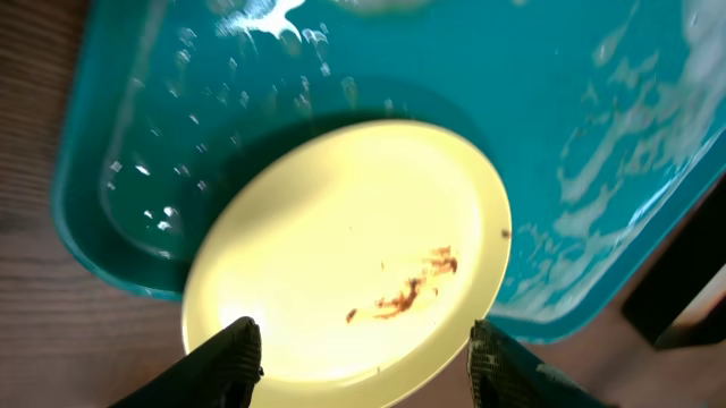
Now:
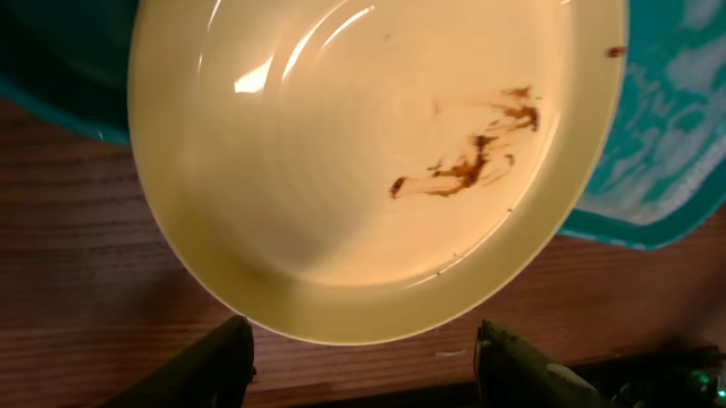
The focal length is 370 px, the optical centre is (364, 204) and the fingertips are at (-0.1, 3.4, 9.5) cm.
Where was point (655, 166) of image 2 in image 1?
[551, 282]
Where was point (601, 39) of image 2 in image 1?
[498, 221]
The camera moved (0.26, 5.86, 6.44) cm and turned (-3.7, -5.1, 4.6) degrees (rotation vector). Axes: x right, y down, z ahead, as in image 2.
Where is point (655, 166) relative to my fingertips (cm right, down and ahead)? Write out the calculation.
Match in image 1: (551, 282)
Lens distortion: small
With the camera's turn undone = (551, 282) rotated by (3.7, 5.1, -4.6) degrees = (597, 244)
Shift in y = 244 − 166 = 78 px
Pixels from centre = 244 − 204 = 40 px
Depth = (focal length × move down − pixels from centre × move ahead) / shift = (370 × 5.86 − 40 × 6.44) / 78 = (2168.2 − 257.6) / 78 = 1910.6 / 78 = 24.5 cm
Right of the camera ≈ 19.6 cm
Down from the camera ≈ -2.6 cm
Offset = (right, down, depth) − fingertips = (19.6, -2.6, 24.5) − (-0.1, 3.4, 9.5) = (19.7, -6.0, 15.0) cm
Between the fingers? no
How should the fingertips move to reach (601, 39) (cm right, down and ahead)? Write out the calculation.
Match in image 1: (498, 221)
Lens distortion: small
With the camera's turn undone = (498, 221) rotated by (3.7, 5.1, -4.6) degrees = (537, 185)
Shift in y = 185 − 39 = 146 px
Pixels from centre = 185 − 204 = -19 px
Depth = (focal length × move down − pixels from centre × move ahead) / shift = (370 × 5.86 − (-19) × 6.44) / 146 = (2168.2 − (-122.36)) / 146 = 2290.56 / 146 = 15.7 cm
Right of the camera ≈ 10.2 cm
Down from the camera ≈ -7.2 cm
Offset = (right, down, depth) − fingertips = (10.2, -7.2, 15.7) − (-0.1, 3.4, 9.5) = (10.3, -10.6, 6.2) cm
Between the fingers? no
